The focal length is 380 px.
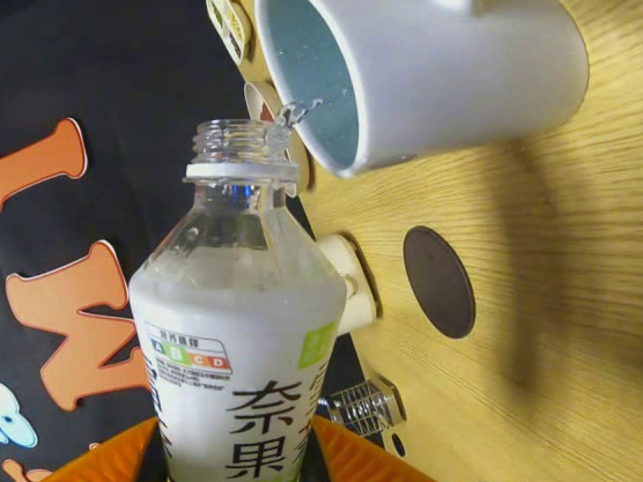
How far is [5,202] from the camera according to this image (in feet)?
2.007

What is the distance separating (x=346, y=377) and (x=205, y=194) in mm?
720

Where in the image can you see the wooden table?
(618, 318)

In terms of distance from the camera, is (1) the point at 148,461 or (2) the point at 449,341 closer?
(1) the point at 148,461

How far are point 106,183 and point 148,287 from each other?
70.0cm

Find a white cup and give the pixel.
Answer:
(433, 58)

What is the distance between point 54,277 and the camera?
2.040 ft

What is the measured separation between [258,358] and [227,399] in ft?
0.054

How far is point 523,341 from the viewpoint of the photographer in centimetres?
20.9

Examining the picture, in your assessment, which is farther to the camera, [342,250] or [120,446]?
[342,250]

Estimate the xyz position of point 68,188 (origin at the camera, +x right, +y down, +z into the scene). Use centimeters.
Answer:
(-50.2, -13.2, 63.8)

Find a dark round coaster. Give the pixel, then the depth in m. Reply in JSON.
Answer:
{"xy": [438, 281], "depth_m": 0.297}

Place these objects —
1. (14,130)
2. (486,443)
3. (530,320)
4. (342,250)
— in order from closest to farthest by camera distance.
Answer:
(530,320), (486,443), (342,250), (14,130)

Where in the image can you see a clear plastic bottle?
(233, 341)

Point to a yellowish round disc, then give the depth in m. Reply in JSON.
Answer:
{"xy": [227, 14], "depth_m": 0.481}

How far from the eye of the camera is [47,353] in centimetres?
62.0

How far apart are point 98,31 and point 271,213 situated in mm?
928

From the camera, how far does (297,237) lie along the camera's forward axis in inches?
3.86

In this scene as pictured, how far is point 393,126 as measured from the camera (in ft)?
0.314

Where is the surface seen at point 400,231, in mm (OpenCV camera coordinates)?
(73, -10, 343)

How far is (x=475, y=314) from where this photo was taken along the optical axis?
25.9 centimetres

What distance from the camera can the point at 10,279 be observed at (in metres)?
0.604
